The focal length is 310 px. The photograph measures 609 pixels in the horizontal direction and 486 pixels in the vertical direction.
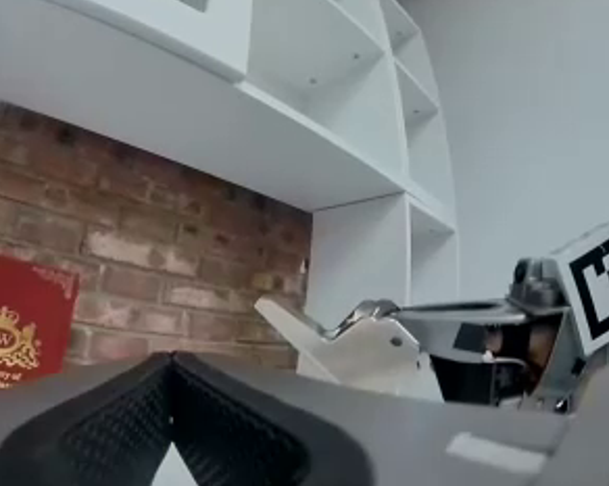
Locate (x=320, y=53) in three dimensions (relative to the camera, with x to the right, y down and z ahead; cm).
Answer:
(6.1, -42.0, 66.4)

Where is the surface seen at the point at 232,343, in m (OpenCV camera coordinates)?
(-0.144, 0.219, 0.667)

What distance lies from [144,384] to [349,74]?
0.805 m

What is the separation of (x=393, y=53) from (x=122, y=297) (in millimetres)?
1087

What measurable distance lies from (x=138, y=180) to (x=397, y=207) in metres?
0.488

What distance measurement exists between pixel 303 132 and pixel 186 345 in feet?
1.472

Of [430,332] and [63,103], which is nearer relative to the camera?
[430,332]

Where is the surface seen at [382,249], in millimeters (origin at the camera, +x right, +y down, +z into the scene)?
(146, 12, 625)

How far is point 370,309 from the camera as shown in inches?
10.12

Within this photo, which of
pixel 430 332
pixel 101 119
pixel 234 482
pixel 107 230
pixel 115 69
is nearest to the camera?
pixel 234 482

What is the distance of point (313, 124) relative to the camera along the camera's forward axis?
1.384 ft

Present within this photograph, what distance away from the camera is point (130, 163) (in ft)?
1.657

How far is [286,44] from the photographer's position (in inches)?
24.79

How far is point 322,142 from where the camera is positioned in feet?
1.477

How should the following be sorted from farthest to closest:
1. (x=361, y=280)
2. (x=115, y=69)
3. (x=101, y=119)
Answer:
1. (x=361, y=280)
2. (x=101, y=119)
3. (x=115, y=69)

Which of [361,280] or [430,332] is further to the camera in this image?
[361,280]

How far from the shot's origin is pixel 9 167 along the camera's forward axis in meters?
0.336

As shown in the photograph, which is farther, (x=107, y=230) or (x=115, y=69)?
(x=107, y=230)

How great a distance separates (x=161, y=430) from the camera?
8.9cm

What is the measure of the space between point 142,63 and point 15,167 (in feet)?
1.013

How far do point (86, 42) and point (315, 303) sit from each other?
62.9 centimetres

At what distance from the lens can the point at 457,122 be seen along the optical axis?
3.681 ft

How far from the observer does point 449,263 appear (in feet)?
2.645
